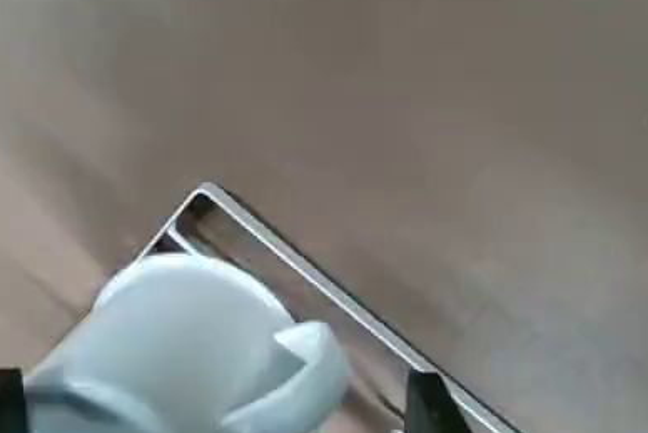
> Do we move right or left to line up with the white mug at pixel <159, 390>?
Left.
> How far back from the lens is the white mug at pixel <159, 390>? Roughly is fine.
Approximately 15 cm.
